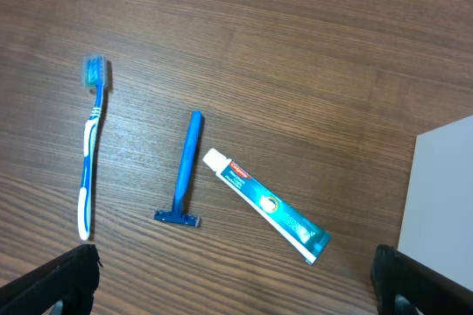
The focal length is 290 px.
Alignment to the blue toothbrush at (95, 81), two components please: lateral and vertical.
14.6 centimetres left, then 1.5 centimetres up.
What distance along the pointing axis separates the jaws from the small toothpaste tube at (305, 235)?
13.9 centimetres.
Measure the gap from the fingertips to the blue plastic razor at (175, 215).
18.1 centimetres.
So is the small toothpaste tube left of the fingers, or right of them?
Right.
would 9.6 centimetres of forward travel leave the gripper short of the blue toothbrush at (95, 81)
Answer yes or no.
Yes.
